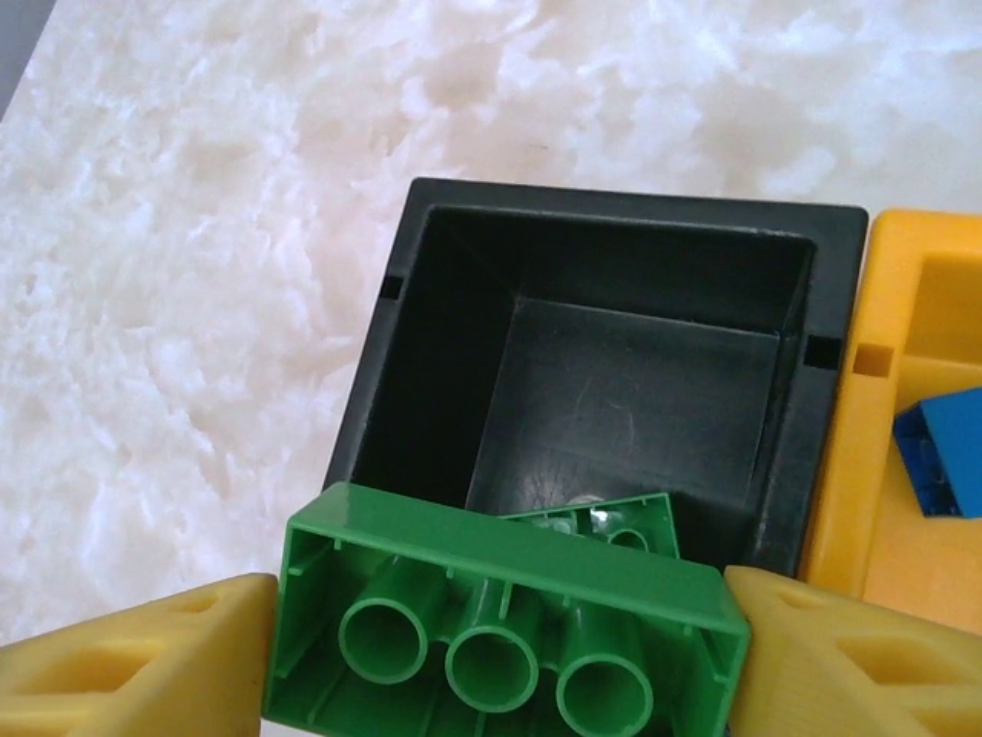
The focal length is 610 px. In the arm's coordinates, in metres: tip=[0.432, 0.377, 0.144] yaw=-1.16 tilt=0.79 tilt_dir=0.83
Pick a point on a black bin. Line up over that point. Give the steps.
Black bin: at (616, 208)
Spot straight below the gripper: (495, 603)
Gap right in the picture ≈ 0.013 m
Gap up in the picture ≈ 0.096 m
Picture right, in the arm's axes = (cos(yaw), sin(yaw)) = (cos(-1.16), sin(-1.16)) = (0.399, -0.917)
Picture up, in the arm's axes = (-sin(yaw), cos(yaw)) = (0.917, 0.399)
Move = gap right · picture right + gap up · picture up = 0.013 · (0.399, -0.917) + 0.096 · (0.917, 0.399) = (0.093, 0.026) m
Goal = tip + move = (0.432, 0.377) + (0.093, 0.026) = (0.525, 0.403) m
Distance to move = √(0.093² + 0.026²) = 0.097 m
Lined up to begin with (within 0.02 m)? 0.097 ≥ 0.02, so no
